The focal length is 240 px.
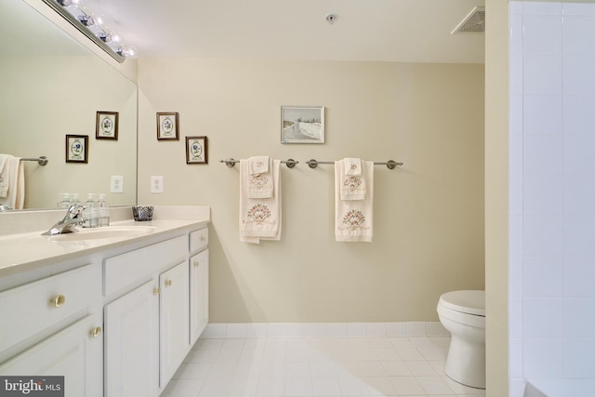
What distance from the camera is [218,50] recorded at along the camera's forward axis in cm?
174

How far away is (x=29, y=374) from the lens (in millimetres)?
559

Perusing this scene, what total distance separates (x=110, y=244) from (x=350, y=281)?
1547 millimetres

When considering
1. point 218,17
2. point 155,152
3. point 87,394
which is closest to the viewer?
point 87,394

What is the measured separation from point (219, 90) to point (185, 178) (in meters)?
0.73

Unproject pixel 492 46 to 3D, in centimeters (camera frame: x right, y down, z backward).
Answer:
(85, -67, -104)

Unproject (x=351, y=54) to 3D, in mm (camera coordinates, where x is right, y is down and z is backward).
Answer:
(403, -1069, -1768)

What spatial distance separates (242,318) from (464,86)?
8.21 feet

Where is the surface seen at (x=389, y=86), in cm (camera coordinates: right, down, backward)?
(72, -88, -186)

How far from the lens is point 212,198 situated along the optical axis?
71.8 inches

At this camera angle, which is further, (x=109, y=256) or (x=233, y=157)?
(x=233, y=157)

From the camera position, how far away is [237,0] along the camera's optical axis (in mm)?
1309

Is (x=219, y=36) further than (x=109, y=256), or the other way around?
(x=219, y=36)

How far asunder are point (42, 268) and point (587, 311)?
73.8 inches

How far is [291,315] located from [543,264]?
1486mm

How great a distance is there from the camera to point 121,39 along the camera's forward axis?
1.54 m

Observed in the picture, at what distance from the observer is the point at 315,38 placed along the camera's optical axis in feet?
5.24

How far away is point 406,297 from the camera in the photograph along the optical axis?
1854mm

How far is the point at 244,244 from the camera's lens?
182 centimetres

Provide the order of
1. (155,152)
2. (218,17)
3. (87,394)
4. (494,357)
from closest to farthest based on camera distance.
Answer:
(87,394), (494,357), (218,17), (155,152)

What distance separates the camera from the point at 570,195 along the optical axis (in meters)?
0.97

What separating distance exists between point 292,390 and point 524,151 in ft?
5.22

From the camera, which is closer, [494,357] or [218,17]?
[494,357]
